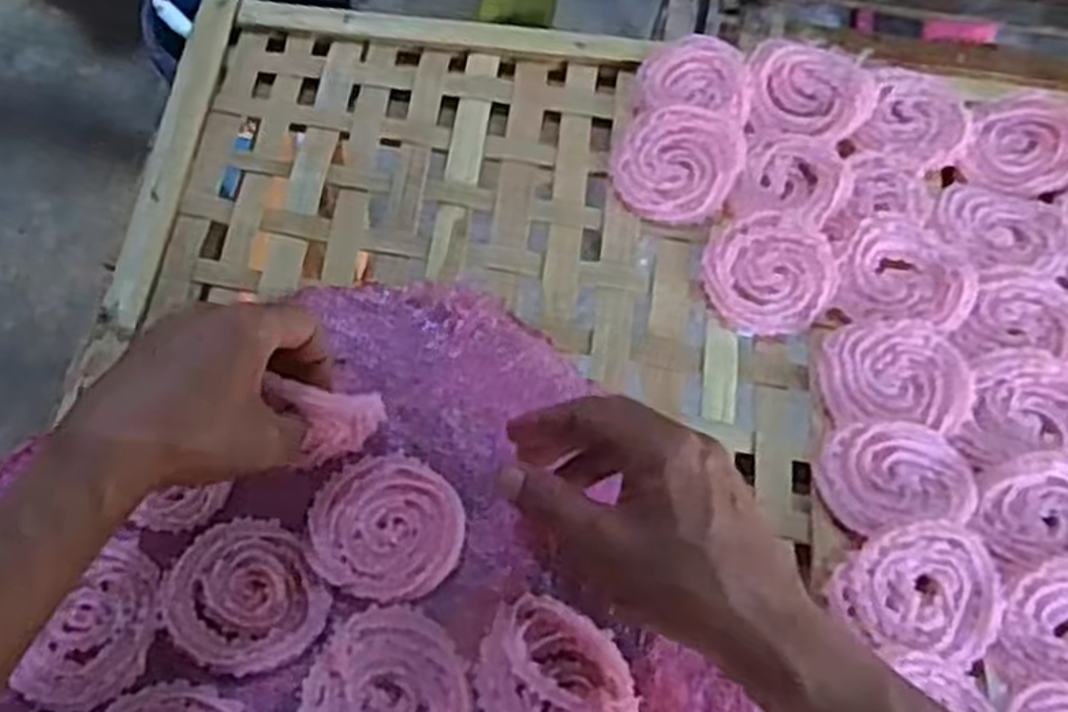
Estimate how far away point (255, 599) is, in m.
0.49
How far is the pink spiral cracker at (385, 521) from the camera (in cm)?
50.8
